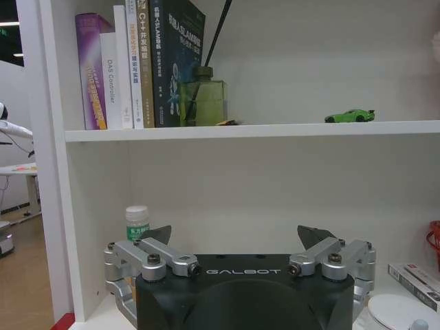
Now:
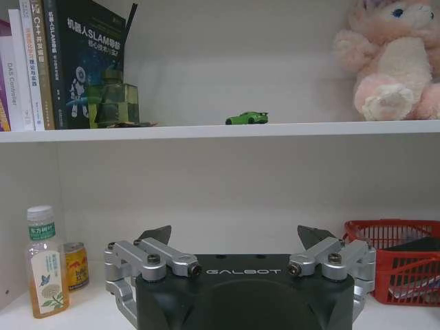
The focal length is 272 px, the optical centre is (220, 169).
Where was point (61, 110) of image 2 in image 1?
[162, 107]
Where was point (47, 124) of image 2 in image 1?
[147, 122]
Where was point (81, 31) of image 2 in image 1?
[176, 27]
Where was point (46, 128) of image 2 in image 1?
[145, 126]
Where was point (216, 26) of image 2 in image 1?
[299, 22]
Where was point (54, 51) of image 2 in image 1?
[158, 47]
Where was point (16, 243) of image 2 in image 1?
[102, 244]
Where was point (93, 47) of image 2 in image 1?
[183, 44]
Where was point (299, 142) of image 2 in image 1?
[381, 141]
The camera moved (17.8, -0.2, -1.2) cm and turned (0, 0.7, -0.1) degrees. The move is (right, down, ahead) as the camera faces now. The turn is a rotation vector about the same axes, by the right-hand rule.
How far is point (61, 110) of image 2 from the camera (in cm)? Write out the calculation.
Same point in image 1: (162, 107)
Lens distortion: small
Without the rotation = (162, 107) rotated by (0, -0.7, 0.1) degrees = (159, 107)
Disparity in x = 159 − 61 = 98 px
Pixels from centre = 159 − 220 = -61 px
Depth = (focal length × move right − pixels from centre × move ahead) / disparity = (272 × 17.8 − (-61) × (-1.2)) / 98 = (4841.6 − 73.2) / 98 = 4768.4 / 98 = 48.7 cm
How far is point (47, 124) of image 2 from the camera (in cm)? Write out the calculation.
Same point in image 1: (147, 122)
Lens distortion: small
Without the rotation = (147, 122) rotated by (0, -0.7, 0.1) degrees = (144, 122)
Disparity in x = 144 − 47 = 97 px
Pixels from centre = 144 − 220 = -76 px
Depth = (focal length × move right − pixels from centre × move ahead) / disparity = (272 × 17.8 − (-76) × (-1.2)) / 97 = (4841.6 − 91.2) / 97 = 4750.4 / 97 = 49.0 cm
